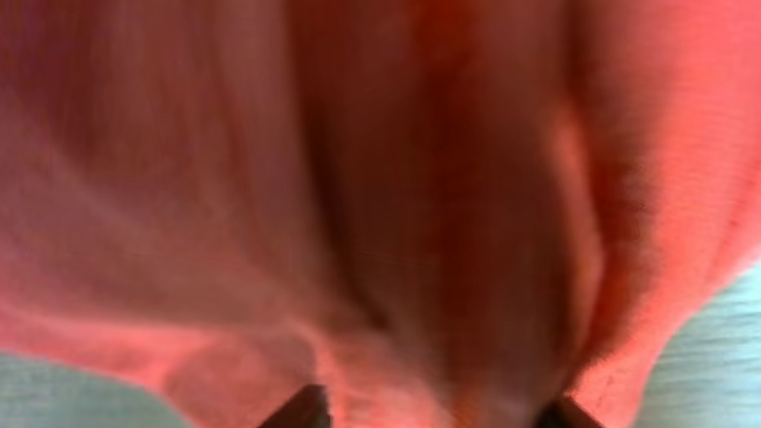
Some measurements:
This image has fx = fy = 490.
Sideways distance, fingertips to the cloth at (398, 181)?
left 5 mm
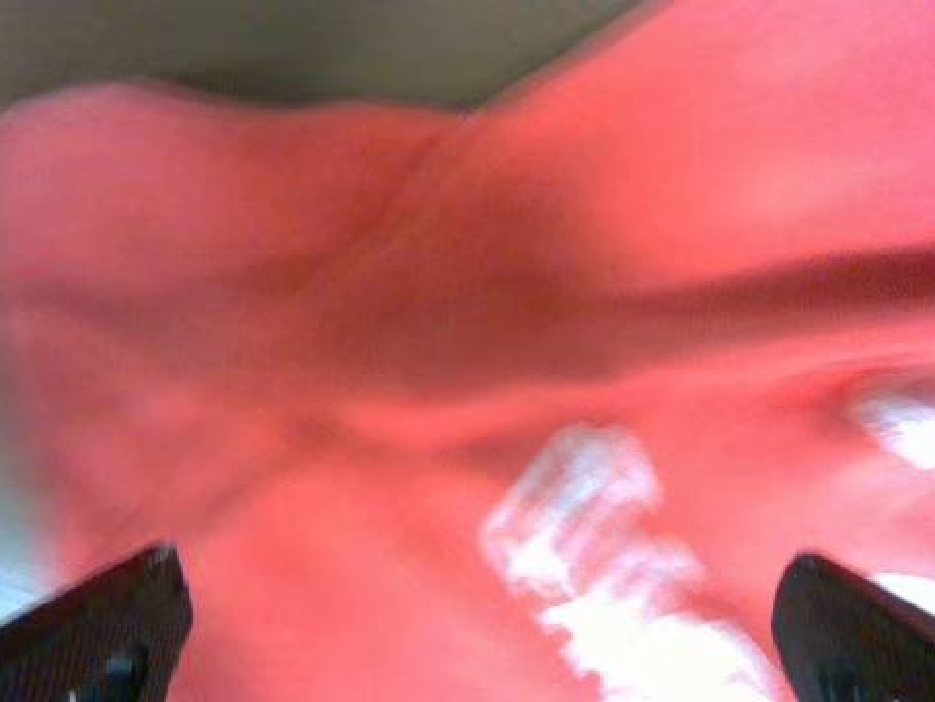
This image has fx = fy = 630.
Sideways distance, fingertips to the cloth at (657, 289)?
right 46 mm
